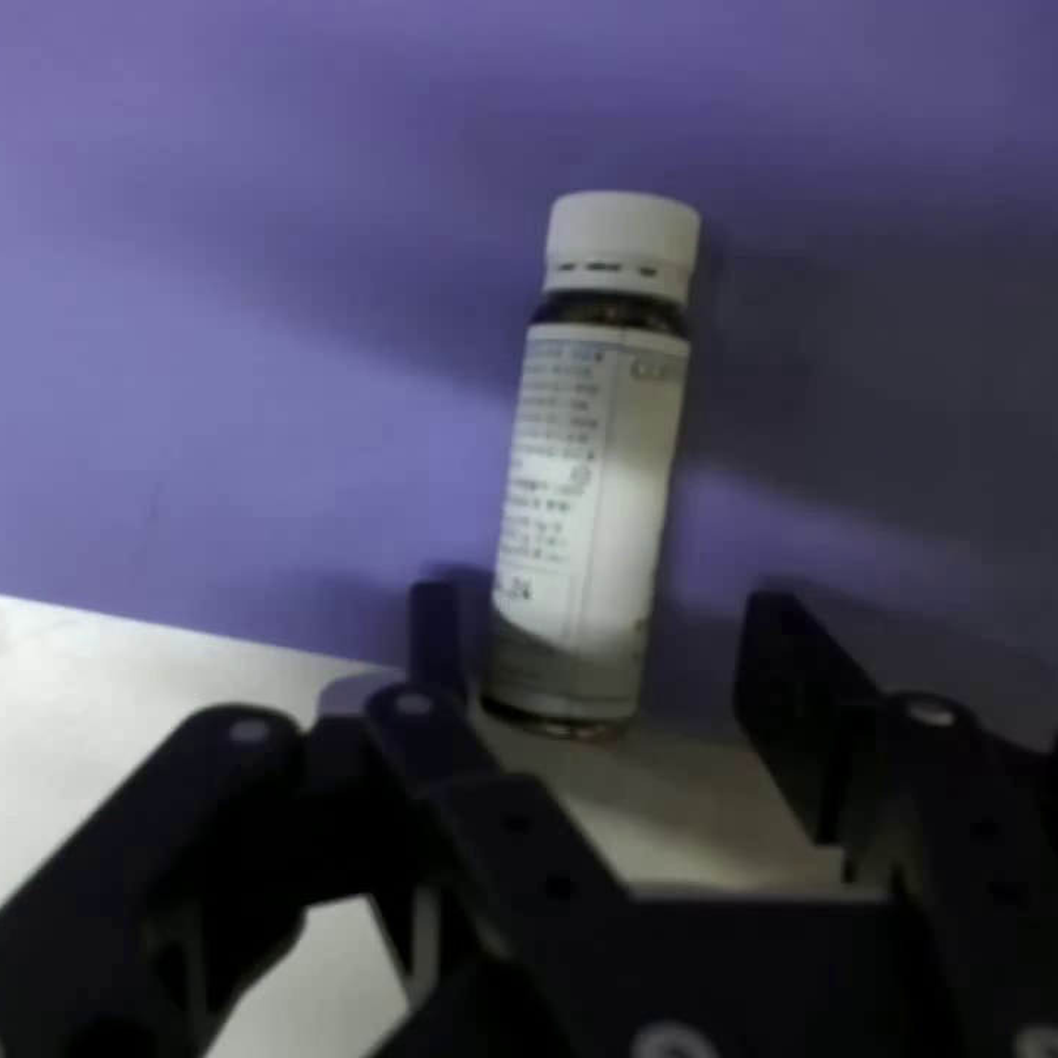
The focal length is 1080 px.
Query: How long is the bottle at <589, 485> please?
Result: 8.1 cm
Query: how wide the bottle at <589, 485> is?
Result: 2.5 cm
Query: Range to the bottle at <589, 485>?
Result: 16.2 cm
